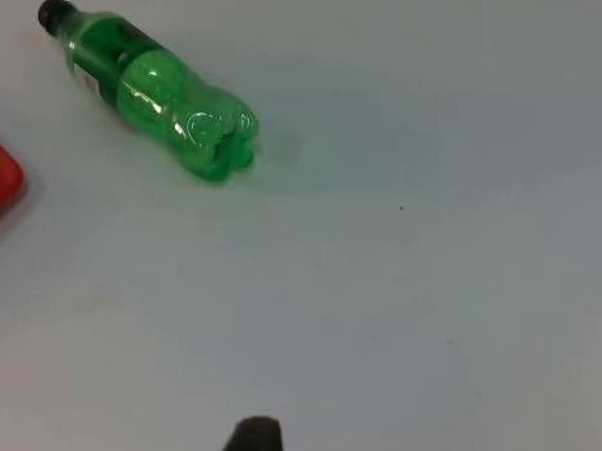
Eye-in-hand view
<question>For my depth test, please say which of the black cap seen at (53, 13) and the white table seen at (485, 245) is the farther object.</question>
<answer>The black cap</answer>
<question>which is nearer, the surface at (497, 53) or the green bottle seen at (151, 90)</question>
<answer>The green bottle seen at (151, 90)</answer>
<question>What's the depth to the surface at (472, 175)? Roughly is fine.</question>
<answer>22 in</answer>
<question>depth from camera for the surface at (160, 72)
Roughly is fine.</question>
<answer>22 in</answer>
<question>What's the camera's distance to the surface at (79, 30)? Roughly is fine.</question>
<answer>24 in</answer>
<question>The surface at (216, 318) vs the surface at (546, 435), which is nearer the lens?</question>
<answer>The surface at (546, 435)</answer>
